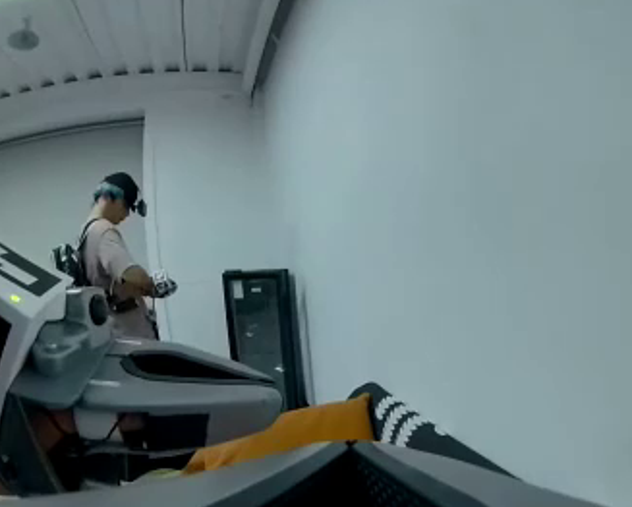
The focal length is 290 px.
### How far into the scene is the surface at (509, 161), counting from the camera? Answer in a sentence.
From the viewpoint of this photo, the surface at (509, 161) is 436 millimetres away.

### What's the z-distance of the surface at (474, 397) from the camera? Answer in a sentence.
The camera's distance to the surface at (474, 397) comes out to 491 millimetres.

### distance from the surface at (103, 329) to the surface at (553, 417)? Answer in a sentence.
The distance from the surface at (103, 329) to the surface at (553, 417) is 570 millimetres.

